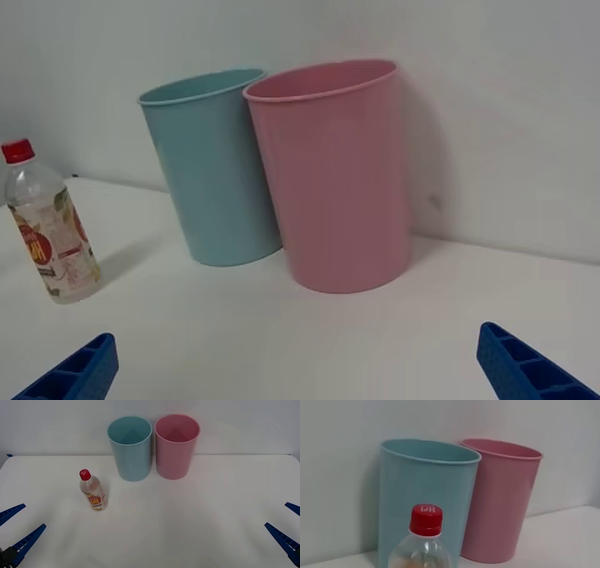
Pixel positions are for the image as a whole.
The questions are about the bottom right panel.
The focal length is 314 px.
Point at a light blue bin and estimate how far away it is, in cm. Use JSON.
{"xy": [426, 480], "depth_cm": 44.9}
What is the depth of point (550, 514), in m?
0.958
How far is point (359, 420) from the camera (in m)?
0.509
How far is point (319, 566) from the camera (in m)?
0.554
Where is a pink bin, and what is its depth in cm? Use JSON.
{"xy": [497, 499], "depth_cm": 57.8}
